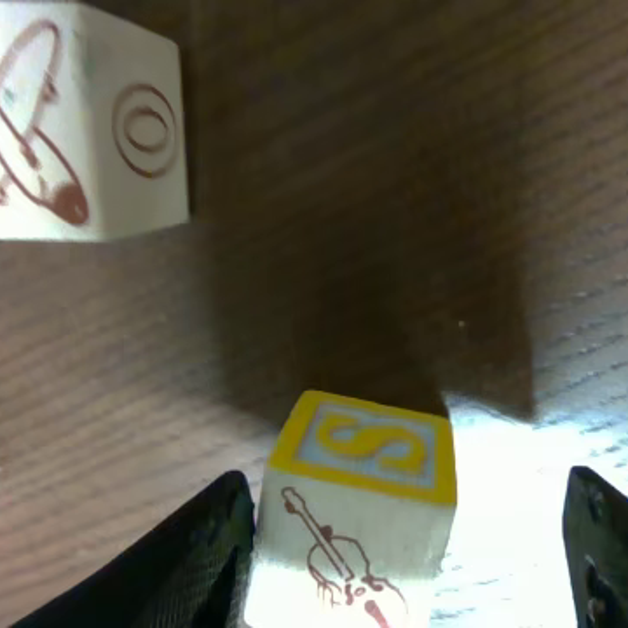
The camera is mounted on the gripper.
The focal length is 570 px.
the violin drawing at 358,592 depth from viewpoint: 9 cm
